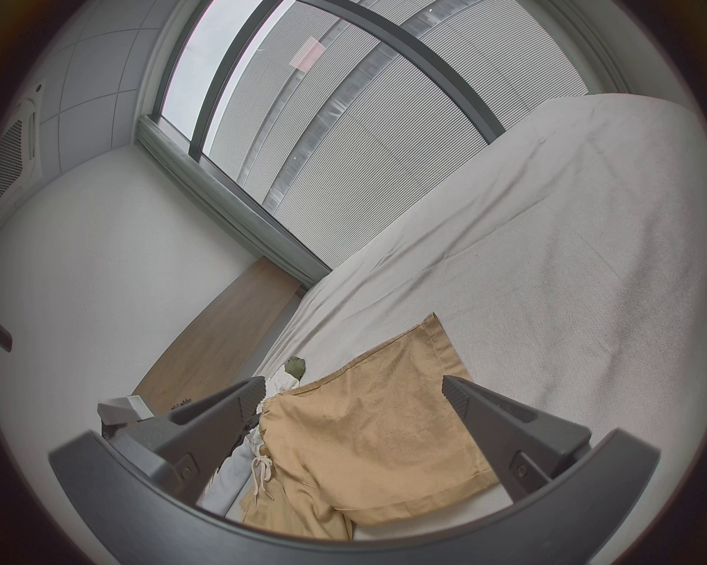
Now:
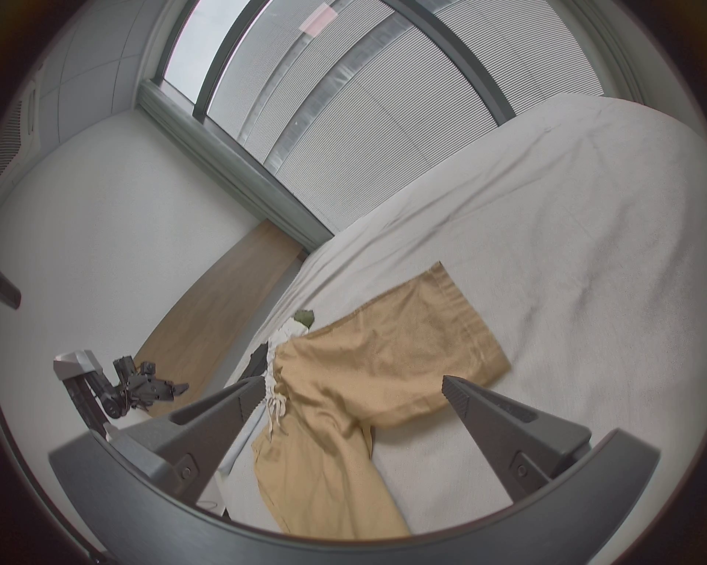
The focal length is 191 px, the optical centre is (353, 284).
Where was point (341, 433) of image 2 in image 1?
[319, 518]
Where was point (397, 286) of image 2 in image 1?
[388, 342]
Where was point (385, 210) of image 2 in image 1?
[379, 244]
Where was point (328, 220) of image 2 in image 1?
[326, 256]
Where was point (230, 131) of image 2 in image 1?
[227, 170]
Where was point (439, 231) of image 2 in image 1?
[434, 271]
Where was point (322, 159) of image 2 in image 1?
[315, 195]
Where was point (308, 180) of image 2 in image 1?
[302, 216]
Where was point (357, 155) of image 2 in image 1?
[349, 188]
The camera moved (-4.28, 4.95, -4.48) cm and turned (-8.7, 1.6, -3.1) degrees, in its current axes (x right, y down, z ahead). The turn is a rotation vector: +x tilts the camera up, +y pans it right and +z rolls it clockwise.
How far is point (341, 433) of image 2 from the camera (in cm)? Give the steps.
Match in image 1: (319, 518)
Lens distortion: too large to triangulate
Estimated depth ≈ 20.6 cm
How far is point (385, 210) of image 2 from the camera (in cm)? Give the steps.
Match in image 1: (379, 244)
Lens distortion: small
With the camera's turn undone = (379, 244) rotated by (8.7, -1.6, 3.1) degrees = (378, 214)
Shift in x = 378 - 385 = -7 px, too small to triangulate
Estimated depth ≈ 85.3 cm
